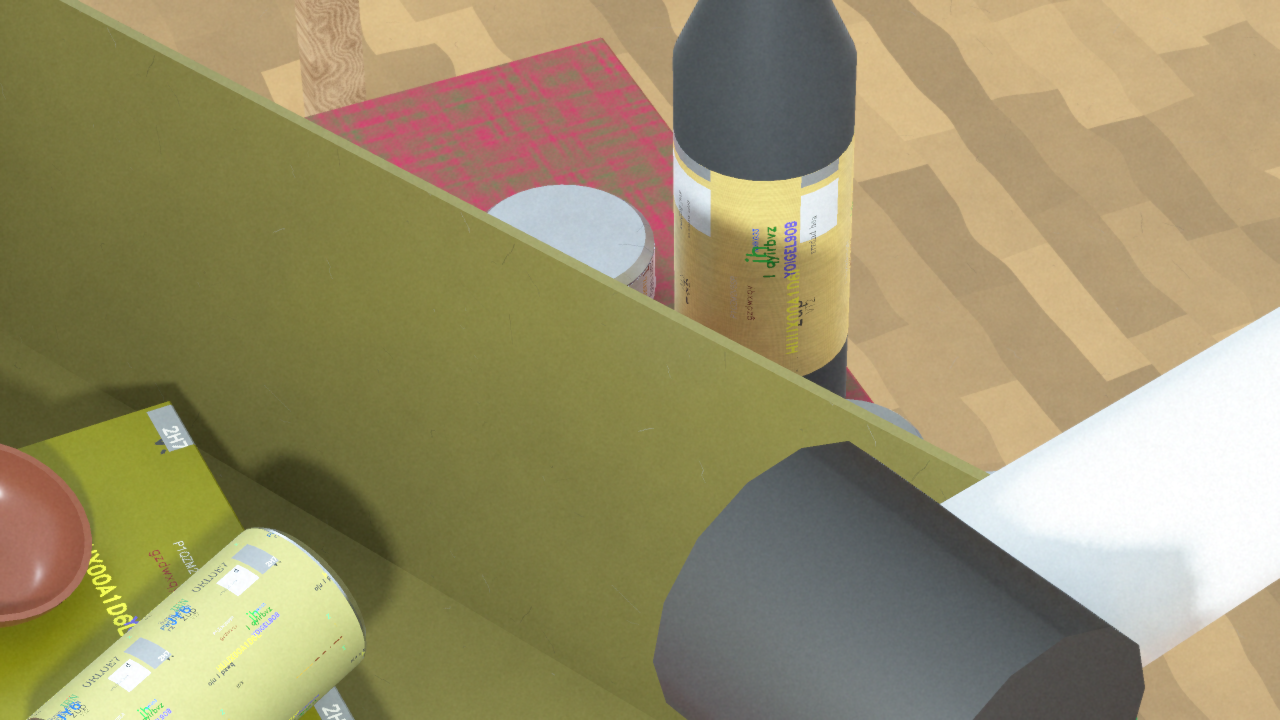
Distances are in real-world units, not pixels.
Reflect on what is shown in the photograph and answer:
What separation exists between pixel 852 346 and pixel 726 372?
1408 mm

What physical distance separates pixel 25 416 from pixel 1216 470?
0.864m

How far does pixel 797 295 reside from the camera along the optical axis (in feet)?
4.923

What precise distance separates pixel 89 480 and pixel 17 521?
4.3 centimetres

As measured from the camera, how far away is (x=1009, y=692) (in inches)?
28.90

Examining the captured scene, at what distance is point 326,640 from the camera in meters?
1.305

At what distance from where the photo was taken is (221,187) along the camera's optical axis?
56.46 inches

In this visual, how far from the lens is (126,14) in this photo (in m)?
3.019

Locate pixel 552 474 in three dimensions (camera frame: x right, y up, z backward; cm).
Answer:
(-3.4, -4.5, -138.7)

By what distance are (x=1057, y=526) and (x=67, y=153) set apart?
0.798m

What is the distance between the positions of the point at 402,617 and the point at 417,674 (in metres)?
0.034

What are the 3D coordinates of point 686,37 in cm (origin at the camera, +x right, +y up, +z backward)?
(1.9, 13.2, -145.1)

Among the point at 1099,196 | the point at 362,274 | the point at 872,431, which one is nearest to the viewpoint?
the point at 872,431

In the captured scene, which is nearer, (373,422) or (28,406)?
(373,422)

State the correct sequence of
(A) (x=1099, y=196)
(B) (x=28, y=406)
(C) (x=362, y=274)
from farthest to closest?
(A) (x=1099, y=196), (B) (x=28, y=406), (C) (x=362, y=274)

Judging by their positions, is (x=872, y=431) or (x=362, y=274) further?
(x=362, y=274)

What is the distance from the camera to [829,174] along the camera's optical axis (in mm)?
1468

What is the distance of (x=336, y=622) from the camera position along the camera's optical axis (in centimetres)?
130.7

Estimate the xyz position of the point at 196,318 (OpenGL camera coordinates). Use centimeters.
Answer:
(-18.7, 1.8, -150.1)

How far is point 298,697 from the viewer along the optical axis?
1302mm

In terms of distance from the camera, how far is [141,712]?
1.263 meters

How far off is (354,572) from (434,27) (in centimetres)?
154.7
